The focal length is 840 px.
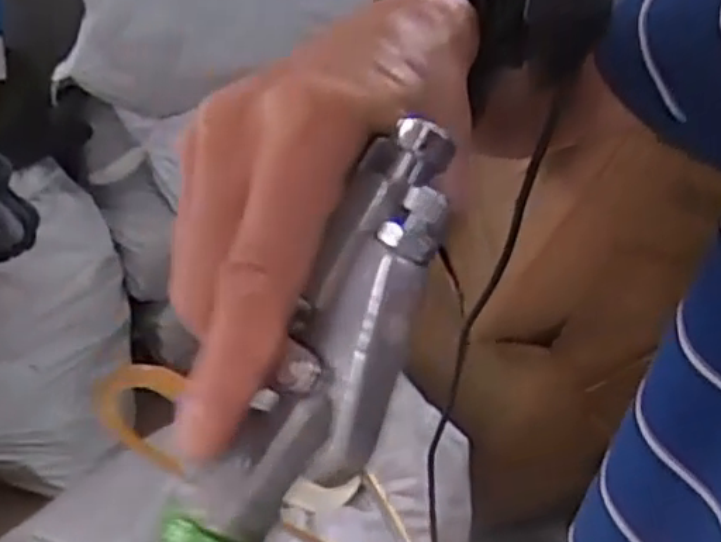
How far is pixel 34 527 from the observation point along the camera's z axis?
1381mm

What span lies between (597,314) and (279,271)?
1.260 m

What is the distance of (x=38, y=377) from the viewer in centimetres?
160.6

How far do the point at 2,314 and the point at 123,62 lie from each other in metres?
0.519

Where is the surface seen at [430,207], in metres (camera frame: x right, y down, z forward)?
(0.017, -0.015, 0.201)

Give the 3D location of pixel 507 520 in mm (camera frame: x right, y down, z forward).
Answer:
(278, 471, 1576)

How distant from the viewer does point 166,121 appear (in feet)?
5.441

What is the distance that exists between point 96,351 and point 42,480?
28.3cm

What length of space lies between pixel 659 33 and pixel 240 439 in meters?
0.286

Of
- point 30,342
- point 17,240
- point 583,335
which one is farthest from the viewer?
point 30,342

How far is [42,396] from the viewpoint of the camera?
1.621m

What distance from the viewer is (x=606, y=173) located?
1.180 meters

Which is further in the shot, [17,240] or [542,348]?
[542,348]

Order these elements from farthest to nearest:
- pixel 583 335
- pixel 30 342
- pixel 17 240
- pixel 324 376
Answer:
pixel 30 342 > pixel 583 335 > pixel 17 240 > pixel 324 376

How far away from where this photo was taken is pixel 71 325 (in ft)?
5.365

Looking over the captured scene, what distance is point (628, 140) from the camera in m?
1.131

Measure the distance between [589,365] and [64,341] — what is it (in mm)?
994

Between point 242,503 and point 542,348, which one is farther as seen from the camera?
point 542,348

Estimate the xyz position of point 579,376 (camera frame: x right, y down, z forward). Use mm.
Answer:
(376, 182, 1446)

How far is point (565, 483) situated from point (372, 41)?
1.419 metres

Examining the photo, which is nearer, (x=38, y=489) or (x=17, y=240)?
(x=17, y=240)

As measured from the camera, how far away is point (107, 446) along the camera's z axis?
5.517 feet

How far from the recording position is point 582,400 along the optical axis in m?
1.483
